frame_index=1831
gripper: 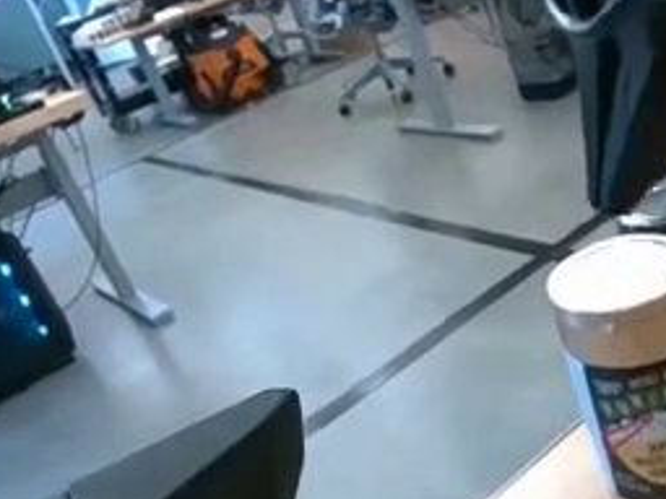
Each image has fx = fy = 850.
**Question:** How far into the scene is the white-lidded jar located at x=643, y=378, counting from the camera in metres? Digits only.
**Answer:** 0.30

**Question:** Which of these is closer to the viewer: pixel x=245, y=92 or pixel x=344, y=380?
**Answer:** pixel x=344, y=380

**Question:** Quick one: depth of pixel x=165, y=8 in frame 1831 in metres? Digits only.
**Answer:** 5.06

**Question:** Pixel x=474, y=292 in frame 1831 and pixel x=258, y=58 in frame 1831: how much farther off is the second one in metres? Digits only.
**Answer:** 2.78

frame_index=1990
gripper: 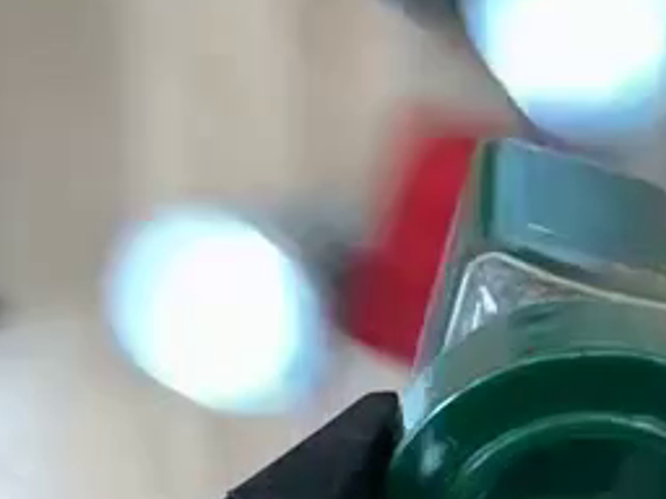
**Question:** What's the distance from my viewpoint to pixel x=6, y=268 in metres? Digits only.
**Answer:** 0.34

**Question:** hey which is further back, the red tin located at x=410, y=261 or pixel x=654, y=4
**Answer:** red tin located at x=410, y=261

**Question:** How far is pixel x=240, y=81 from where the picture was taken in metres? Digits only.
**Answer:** 0.31

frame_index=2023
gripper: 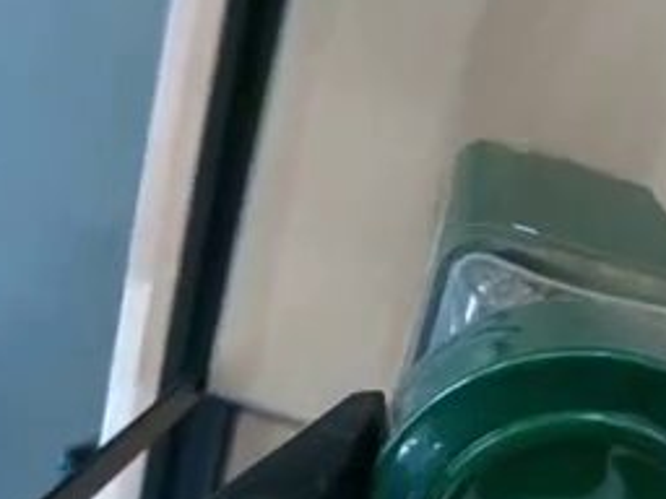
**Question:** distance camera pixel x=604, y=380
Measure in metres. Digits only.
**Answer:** 0.07

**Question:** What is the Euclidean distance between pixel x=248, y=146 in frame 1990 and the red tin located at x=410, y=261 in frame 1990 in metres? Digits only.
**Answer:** 0.11

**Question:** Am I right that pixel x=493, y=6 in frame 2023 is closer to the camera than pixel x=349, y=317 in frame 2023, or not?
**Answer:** Yep.

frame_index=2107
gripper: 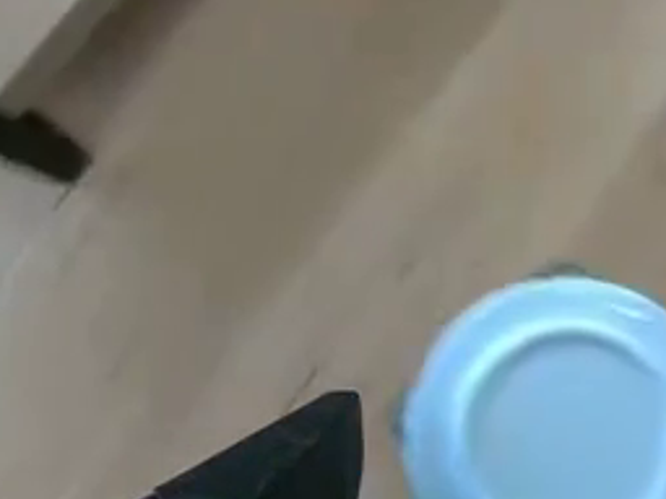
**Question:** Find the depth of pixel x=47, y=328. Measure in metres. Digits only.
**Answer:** 0.25

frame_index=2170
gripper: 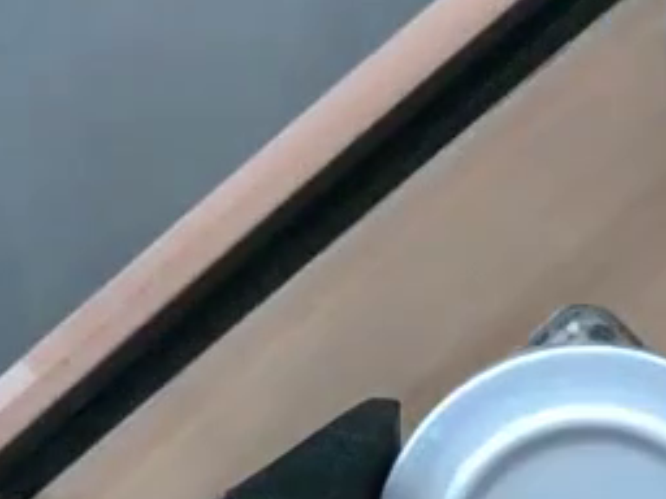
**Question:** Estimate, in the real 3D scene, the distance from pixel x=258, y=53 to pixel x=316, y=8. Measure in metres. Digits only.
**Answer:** 0.10

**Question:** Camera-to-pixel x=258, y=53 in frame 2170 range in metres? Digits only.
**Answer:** 1.17

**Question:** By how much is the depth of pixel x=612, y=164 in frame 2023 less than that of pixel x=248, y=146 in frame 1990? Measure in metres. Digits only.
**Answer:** 0.13

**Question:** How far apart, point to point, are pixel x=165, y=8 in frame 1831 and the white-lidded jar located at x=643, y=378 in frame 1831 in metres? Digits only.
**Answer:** 5.07

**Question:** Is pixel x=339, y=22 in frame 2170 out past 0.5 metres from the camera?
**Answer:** Yep.

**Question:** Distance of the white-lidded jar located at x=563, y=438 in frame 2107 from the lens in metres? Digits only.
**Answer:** 0.11

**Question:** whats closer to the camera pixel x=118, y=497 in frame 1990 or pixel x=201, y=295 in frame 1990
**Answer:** pixel x=201, y=295 in frame 1990

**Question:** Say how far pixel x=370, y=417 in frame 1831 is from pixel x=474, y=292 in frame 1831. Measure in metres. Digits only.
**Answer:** 0.57

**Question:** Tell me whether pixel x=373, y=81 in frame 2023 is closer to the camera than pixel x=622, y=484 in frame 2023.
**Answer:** Nope.

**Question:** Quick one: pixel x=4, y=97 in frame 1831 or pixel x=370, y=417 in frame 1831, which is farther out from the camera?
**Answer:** pixel x=4, y=97 in frame 1831

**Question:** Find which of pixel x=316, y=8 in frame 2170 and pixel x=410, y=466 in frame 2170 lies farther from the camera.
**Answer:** pixel x=316, y=8 in frame 2170

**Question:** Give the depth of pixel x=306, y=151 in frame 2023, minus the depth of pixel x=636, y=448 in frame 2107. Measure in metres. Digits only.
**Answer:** 0.09

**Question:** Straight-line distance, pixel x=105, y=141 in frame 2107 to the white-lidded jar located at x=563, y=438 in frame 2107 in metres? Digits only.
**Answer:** 0.18

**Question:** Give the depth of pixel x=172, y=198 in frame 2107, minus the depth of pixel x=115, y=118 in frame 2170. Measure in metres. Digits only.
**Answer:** -0.96

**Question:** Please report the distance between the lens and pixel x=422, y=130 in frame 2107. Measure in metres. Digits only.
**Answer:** 0.24

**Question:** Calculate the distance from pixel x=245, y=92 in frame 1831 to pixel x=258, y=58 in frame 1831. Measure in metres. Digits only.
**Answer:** 0.22

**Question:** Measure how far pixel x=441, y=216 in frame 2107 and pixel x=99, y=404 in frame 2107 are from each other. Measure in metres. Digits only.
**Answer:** 0.11

